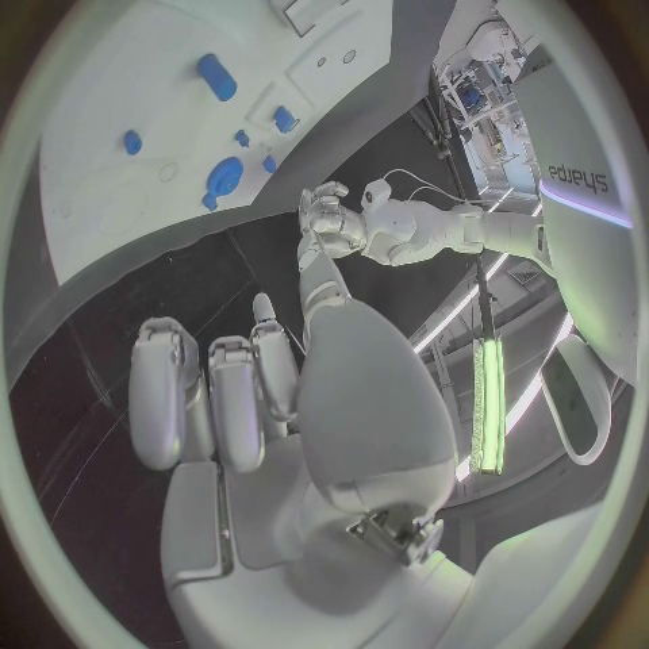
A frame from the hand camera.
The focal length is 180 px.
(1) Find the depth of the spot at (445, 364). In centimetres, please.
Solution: 229.4 cm.
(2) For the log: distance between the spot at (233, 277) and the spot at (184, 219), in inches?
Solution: 24.5 in.
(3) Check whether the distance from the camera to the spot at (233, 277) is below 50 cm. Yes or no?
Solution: No.
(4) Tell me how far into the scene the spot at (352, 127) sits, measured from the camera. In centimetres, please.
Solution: 38.0 cm.
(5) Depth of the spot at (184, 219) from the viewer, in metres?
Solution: 0.233 m.
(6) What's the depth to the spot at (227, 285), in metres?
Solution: 0.799 m.
